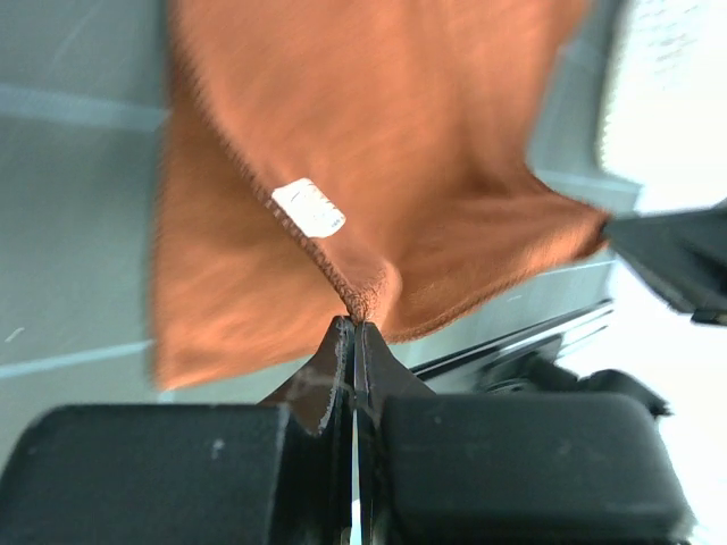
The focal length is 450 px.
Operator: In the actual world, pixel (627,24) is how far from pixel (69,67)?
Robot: 44.9 centimeters.
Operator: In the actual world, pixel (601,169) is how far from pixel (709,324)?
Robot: 30.2 centimeters.
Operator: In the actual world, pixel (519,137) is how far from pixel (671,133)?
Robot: 16.9 centimeters.
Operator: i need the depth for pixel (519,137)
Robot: 36.5 centimeters.
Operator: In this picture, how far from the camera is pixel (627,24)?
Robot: 40.2 centimeters.
